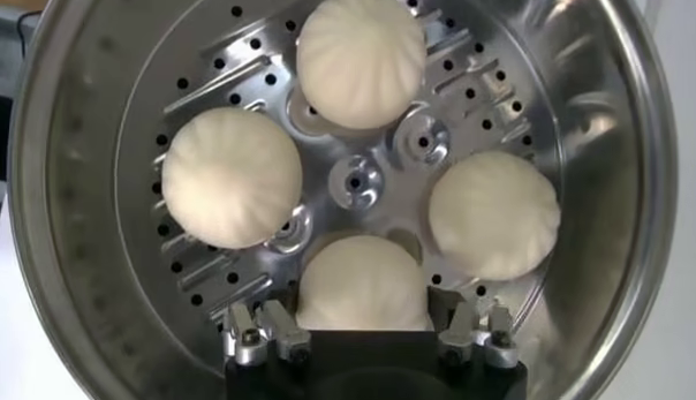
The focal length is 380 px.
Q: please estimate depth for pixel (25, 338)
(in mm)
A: 345
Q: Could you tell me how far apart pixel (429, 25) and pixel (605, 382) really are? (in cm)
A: 21.8
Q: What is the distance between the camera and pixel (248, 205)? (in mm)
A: 186
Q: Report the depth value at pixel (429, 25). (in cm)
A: 24.1
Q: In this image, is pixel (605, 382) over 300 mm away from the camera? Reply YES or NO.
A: NO
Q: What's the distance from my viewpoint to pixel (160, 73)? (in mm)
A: 220
